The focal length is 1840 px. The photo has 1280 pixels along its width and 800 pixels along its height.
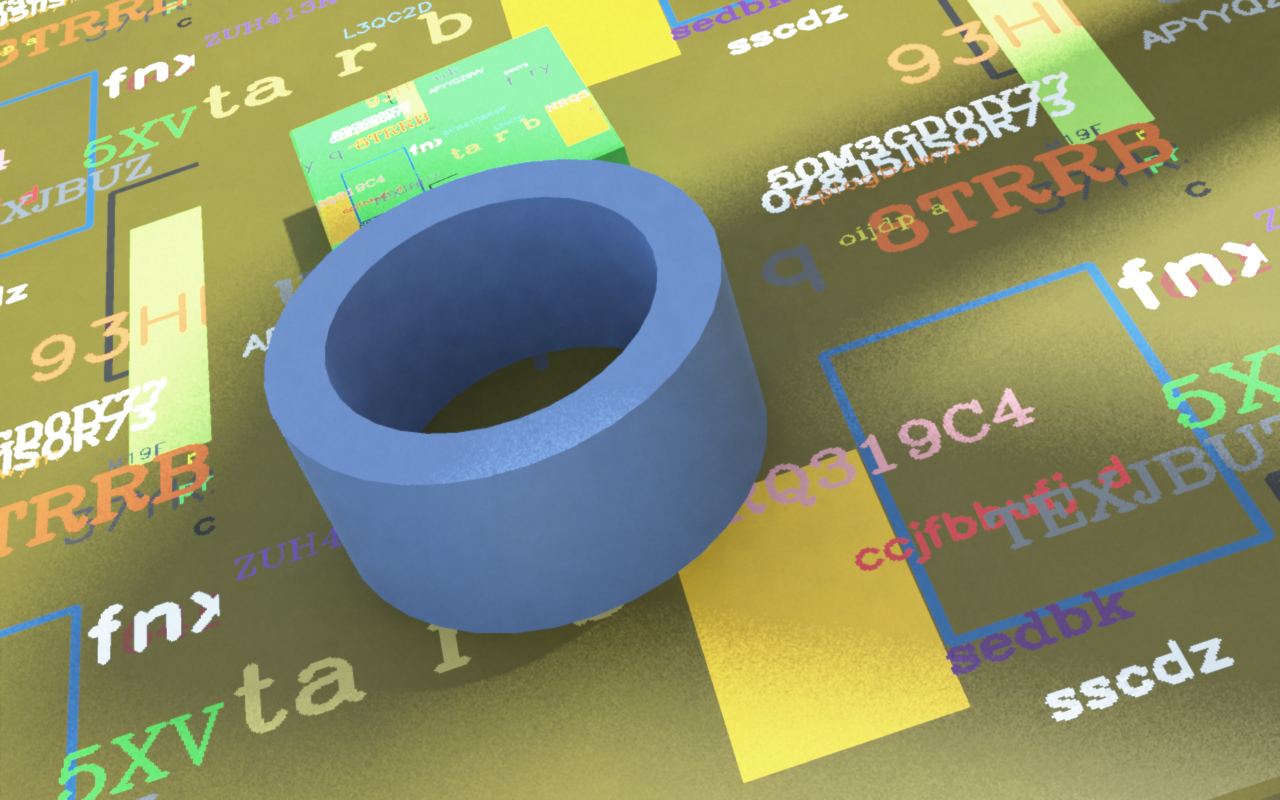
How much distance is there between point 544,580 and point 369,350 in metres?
0.079

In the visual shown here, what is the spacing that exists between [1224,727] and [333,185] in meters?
0.271

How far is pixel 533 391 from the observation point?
45.4cm

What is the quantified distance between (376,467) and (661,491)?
59 millimetres

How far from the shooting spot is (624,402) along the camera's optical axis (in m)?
0.370

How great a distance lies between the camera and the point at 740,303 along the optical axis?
458 mm

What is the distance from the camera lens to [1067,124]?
47.5 centimetres

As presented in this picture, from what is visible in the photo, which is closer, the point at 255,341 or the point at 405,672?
the point at 405,672

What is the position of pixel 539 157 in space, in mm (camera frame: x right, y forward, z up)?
(-26, 478, 63)

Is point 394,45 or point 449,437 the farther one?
point 394,45

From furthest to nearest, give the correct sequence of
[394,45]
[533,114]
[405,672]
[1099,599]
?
[394,45] → [533,114] → [405,672] → [1099,599]

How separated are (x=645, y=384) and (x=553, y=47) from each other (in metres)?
0.173

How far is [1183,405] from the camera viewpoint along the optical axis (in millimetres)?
397

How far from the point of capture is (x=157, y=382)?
0.495 metres

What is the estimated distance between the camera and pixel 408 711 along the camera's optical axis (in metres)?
0.391

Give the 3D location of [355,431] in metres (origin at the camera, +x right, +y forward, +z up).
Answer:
(-0.059, 0.385, -0.007)

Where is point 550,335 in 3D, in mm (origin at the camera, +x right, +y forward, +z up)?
(-22, 459, 16)

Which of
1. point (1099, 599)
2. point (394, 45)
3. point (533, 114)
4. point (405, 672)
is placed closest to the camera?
point (1099, 599)

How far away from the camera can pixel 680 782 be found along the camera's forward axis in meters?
0.360

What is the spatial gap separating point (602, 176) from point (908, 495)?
0.103m

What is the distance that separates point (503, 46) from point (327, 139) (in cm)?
5.7

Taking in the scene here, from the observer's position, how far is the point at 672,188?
417mm
